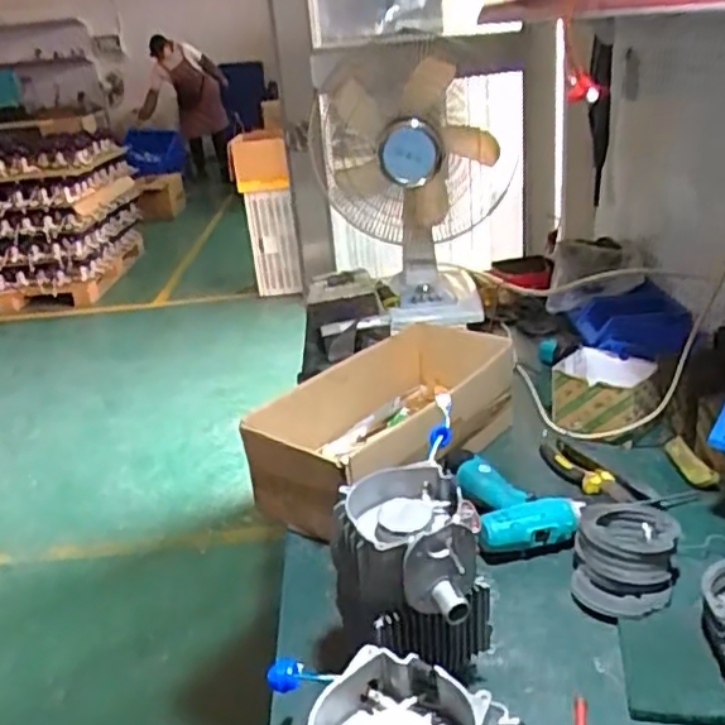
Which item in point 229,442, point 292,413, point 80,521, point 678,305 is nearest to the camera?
point 292,413

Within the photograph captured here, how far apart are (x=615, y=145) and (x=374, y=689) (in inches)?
71.14

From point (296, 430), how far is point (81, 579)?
1345 millimetres

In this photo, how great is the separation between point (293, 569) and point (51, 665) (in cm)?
119.2

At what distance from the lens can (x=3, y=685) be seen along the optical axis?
1793 mm

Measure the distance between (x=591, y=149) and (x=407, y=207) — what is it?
0.85 m

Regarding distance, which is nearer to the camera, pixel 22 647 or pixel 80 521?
pixel 22 647

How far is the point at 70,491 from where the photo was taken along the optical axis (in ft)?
8.01

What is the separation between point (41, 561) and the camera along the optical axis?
2.20 m

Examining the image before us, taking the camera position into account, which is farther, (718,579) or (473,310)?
(473,310)

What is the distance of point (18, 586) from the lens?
7.011ft

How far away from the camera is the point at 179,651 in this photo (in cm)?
188.8

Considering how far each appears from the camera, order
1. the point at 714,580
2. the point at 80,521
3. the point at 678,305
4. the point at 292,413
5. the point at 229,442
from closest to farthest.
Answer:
the point at 714,580 → the point at 292,413 → the point at 678,305 → the point at 80,521 → the point at 229,442

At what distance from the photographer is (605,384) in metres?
1.17

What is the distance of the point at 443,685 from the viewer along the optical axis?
1.732ft

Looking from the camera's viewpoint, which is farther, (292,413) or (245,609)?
(245,609)

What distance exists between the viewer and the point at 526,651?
0.83 meters

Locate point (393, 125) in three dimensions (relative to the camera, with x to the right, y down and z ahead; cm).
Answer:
(6.6, -50.2, 163.4)

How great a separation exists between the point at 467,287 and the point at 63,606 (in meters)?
1.38

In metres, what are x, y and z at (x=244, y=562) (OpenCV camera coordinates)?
(-0.333, 0.564, 2.173)

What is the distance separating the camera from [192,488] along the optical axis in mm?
2392

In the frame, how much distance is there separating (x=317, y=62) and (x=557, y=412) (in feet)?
3.23

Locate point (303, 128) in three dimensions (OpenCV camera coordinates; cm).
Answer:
(-13.6, -54.5, 179.1)
